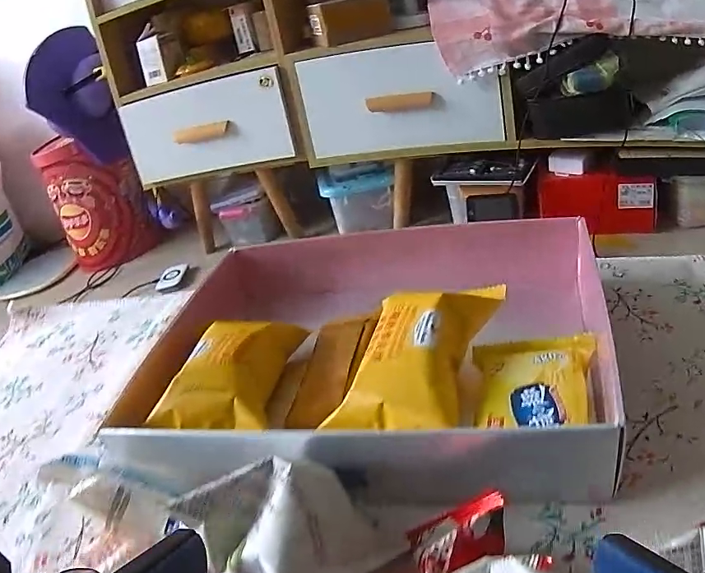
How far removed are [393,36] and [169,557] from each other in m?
1.06

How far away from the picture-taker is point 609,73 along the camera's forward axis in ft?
3.06

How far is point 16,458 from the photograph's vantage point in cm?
36.9

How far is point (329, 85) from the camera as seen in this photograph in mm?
1089

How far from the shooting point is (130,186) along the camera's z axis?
56.71 inches

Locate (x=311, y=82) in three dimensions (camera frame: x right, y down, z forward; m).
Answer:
(-0.080, -0.382, 1.096)

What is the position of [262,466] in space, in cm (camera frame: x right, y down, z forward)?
(-3.6, 6.9, 22.9)

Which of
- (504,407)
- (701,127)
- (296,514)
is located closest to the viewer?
(296,514)

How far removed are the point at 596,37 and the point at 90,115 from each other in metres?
1.05

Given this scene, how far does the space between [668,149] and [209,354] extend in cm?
97.1

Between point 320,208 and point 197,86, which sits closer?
point 197,86

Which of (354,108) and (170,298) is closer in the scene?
(170,298)

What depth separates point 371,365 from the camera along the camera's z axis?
291mm

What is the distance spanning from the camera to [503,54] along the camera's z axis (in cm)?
98.6

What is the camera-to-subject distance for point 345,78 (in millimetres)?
1076

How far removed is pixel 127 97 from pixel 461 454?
3.856ft

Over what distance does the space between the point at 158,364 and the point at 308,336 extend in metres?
0.10

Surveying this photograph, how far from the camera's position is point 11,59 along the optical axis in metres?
1.48

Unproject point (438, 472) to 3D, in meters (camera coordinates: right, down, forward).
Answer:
(0.036, 0.077, 0.246)

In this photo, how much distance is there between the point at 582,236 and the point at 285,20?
905 millimetres

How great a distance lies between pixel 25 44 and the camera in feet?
4.73

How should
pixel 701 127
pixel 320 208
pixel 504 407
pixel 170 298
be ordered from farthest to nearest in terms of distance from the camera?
1. pixel 320 208
2. pixel 701 127
3. pixel 170 298
4. pixel 504 407

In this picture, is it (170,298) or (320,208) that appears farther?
(320,208)
